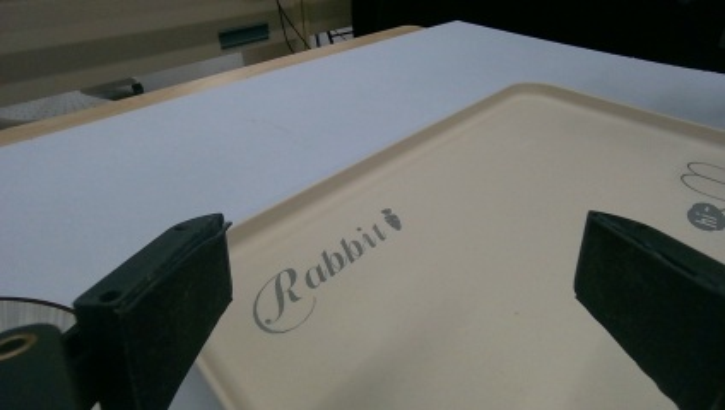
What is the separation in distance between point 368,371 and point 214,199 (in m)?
0.153

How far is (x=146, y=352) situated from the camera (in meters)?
0.062

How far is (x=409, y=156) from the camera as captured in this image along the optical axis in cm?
27.7

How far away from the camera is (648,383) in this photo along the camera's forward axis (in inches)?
5.74

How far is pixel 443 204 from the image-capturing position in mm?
235

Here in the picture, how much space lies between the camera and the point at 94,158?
281 mm

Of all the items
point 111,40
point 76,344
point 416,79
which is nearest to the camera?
point 76,344

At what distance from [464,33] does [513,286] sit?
49.1 cm

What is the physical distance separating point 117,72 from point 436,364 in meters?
1.381

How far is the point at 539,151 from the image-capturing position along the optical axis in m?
0.286

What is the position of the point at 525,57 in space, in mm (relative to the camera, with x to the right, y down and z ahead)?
(208, -189, 471)

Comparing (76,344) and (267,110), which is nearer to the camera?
(76,344)

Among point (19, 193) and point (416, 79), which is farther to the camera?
point (416, 79)

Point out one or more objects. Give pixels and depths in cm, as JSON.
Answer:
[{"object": "script", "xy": [330, 267], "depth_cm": 19.4}]

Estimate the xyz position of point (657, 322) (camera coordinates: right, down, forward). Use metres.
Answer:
(0.058, 0.023, 0.072)

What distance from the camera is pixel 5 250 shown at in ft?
0.675

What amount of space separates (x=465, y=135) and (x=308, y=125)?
5.27 inches

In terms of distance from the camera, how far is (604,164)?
0.893ft
